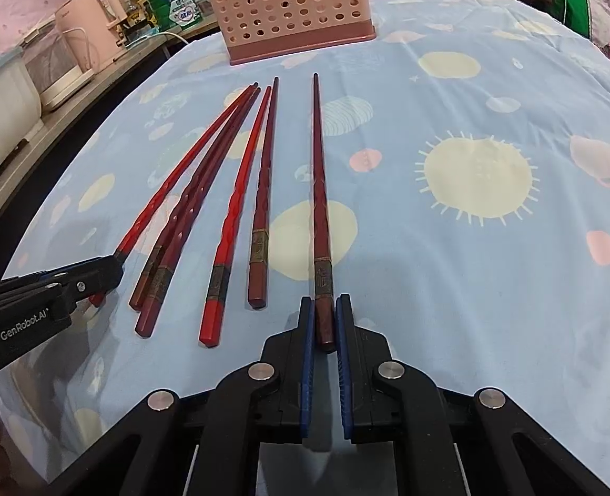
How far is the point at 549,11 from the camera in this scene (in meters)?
0.528

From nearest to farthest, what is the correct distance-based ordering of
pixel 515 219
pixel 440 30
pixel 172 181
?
pixel 515 219, pixel 172 181, pixel 440 30

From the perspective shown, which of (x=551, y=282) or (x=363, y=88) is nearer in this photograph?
(x=551, y=282)

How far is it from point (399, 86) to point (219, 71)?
24.1 centimetres

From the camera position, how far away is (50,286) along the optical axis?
11.2 centimetres

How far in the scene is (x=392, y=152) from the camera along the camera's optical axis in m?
0.176

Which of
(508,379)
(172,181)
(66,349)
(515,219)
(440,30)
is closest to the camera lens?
(508,379)

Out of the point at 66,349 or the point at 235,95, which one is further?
the point at 235,95

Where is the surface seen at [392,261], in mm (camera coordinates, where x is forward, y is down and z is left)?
(135, 6, -37)

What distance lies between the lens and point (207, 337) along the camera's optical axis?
131mm

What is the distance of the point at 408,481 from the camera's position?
0.148ft

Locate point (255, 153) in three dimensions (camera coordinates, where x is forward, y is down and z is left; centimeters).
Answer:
(21.3, -6.3, 3.4)

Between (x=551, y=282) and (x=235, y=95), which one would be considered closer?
(x=551, y=282)

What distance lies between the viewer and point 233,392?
6.9 centimetres

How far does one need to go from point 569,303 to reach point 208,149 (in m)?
0.246

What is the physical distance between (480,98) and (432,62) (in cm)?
7.2

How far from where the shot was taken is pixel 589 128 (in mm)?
142

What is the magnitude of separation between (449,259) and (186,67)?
0.459 m

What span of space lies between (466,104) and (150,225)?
0.746 feet

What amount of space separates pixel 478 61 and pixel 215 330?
0.926 feet

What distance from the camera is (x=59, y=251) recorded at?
221 millimetres

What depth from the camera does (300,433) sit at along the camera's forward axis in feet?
0.212

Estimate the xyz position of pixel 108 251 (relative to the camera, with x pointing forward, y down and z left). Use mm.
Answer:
(198, 5, 138)
